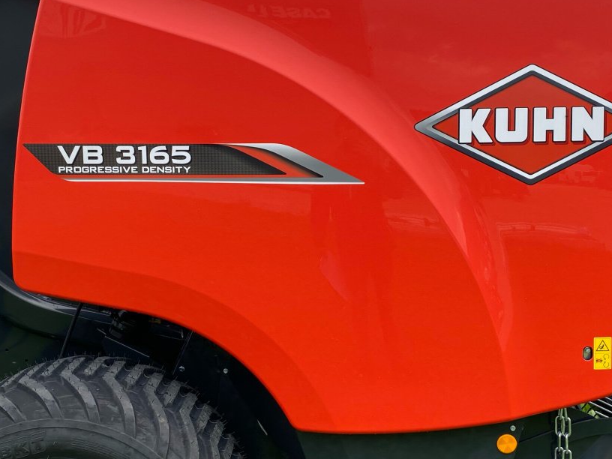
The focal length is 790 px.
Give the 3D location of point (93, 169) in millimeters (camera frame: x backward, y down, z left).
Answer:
(-2045, -154, 547)

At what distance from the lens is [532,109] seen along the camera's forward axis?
197cm

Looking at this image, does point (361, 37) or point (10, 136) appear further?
point (10, 136)

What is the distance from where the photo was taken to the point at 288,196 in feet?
6.50

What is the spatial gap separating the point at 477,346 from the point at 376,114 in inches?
25.7

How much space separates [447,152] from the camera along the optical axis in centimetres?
197

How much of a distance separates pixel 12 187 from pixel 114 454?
1.04 m

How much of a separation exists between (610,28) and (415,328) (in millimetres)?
909

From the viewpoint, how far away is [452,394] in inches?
81.4

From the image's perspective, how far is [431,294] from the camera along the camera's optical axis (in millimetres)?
1990

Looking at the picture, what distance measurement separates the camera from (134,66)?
2.00m

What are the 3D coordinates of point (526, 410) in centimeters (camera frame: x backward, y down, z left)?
(-211, 49, -60)

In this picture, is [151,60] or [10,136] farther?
[10,136]

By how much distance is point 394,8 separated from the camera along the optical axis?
1.94 m

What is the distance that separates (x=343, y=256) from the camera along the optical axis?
6.52ft

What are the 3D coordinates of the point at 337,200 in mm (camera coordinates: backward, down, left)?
(-1960, -72, -78)

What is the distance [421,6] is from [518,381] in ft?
3.31

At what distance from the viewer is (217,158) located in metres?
2.00

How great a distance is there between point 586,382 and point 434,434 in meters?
0.44

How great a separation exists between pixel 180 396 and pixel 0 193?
38.3 inches
